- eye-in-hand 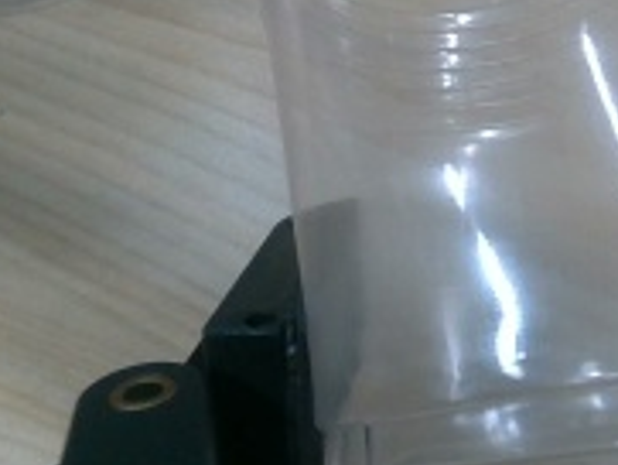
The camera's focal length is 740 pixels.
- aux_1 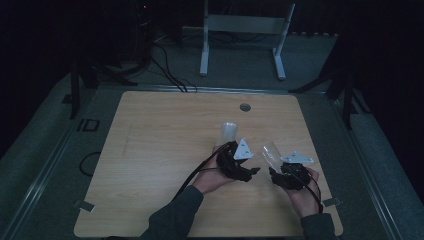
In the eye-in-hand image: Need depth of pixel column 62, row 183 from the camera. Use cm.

Its depth is about 18.2 centimeters.

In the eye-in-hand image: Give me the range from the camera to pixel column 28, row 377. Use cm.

16.3 centimeters.

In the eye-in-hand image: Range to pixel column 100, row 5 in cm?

Somewhere near 20.5 centimeters.

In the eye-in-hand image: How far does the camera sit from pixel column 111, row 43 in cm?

About 19.9 centimeters.

